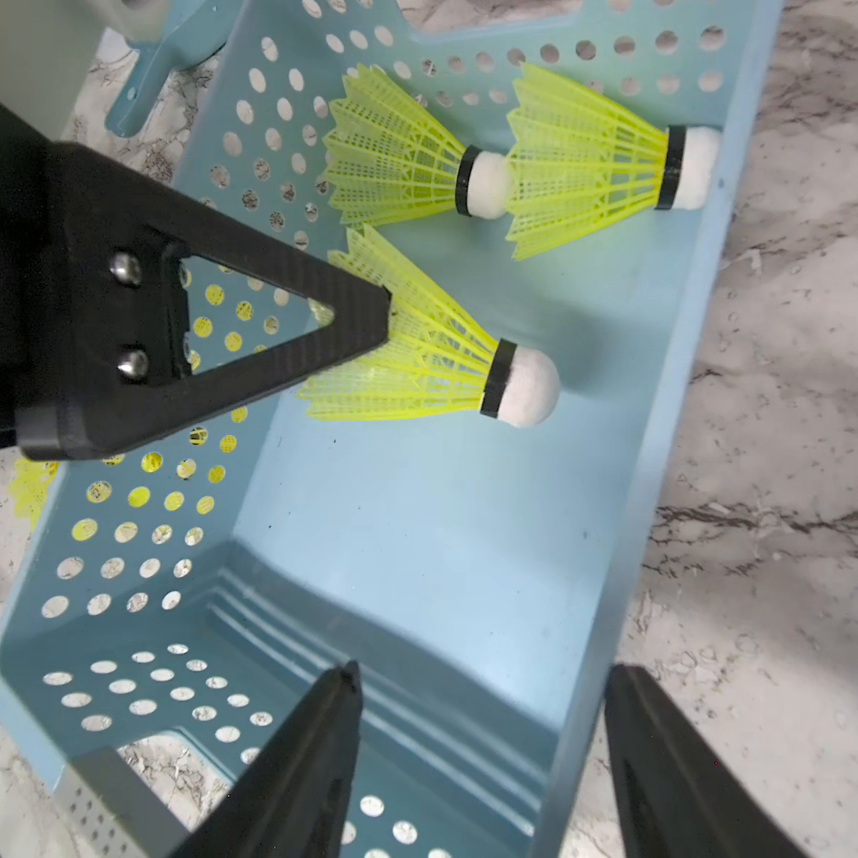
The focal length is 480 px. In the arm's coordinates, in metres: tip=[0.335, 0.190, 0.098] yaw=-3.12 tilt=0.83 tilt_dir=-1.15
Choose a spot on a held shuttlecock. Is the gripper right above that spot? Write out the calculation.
Held shuttlecock: at (448, 365)
Spot straight below the gripper: (568, 644)
Gap right in the picture ≈ -0.021 m
Gap up in the picture ≈ 0.082 m
Picture right, in the arm's axes = (cos(yaw), sin(yaw)) = (cos(-3.12), sin(-3.12)) = (-1.000, -0.022)
Picture up, in the arm's axes = (-sin(yaw), cos(yaw)) = (0.022, -1.000)
Move = gap right · picture right + gap up · picture up = -0.021 · (-1.000, -0.022) + 0.082 · (0.022, -1.000) = (0.023, -0.082) m
Goal = tip + move = (0.335, 0.190) + (0.023, -0.082) = (0.358, 0.108) m
Length of the move = √(0.023² + (-0.082)²) = 0.085 m
Lined up (within 0.02 m)? 0.085 ≥ 0.02, so no
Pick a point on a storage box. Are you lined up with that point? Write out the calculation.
Storage box: at (432, 564)
Spot straight below the gripper: (568, 644)
Gap right in the picture ≈ -0.056 m
Gap up in the picture ≈ 0.027 m
Picture right, in the arm's axes = (cos(yaw), sin(yaw)) = (cos(-3.12), sin(-3.12)) = (-1.000, -0.022)
Picture up, in the arm's axes = (-sin(yaw), cos(yaw)) = (0.022, -1.000)
Move = gap right · picture right + gap up · picture up = -0.056 · (-1.000, -0.022) + 0.027 · (0.022, -1.000) = (0.057, -0.026) m
Goal = tip + move = (0.335, 0.190) + (0.057, -0.026) = (0.392, 0.164) m
Length of the move = √(0.057² + (-0.026)²) = 0.063 m
Lined up (within 0.02 m)? 0.063 ≥ 0.02, so no
